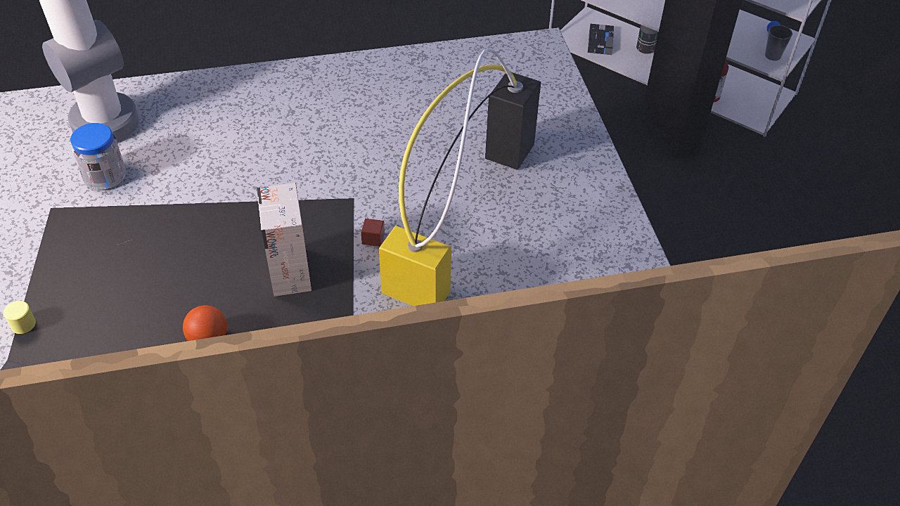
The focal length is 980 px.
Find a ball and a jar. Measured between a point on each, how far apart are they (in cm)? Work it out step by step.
Ball: pixel (204, 323), depth ≈ 149.2 cm
Jar: pixel (98, 156), depth ≈ 170.1 cm
Offset in the image plane ≈ 36.2 cm
Depth offset = 170.1 - 149.2 = 20.9 cm
Distance = sqrt(offset in the image plane^2 + depth offset^2) = sqrt(36.2^2 + 20.9^2) = 41.8 cm
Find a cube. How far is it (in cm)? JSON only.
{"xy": [373, 232], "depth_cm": 166.1}
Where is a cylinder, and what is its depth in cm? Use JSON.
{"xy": [20, 317], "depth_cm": 152.4}
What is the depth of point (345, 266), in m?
1.654
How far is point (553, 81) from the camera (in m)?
1.983
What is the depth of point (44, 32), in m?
3.432
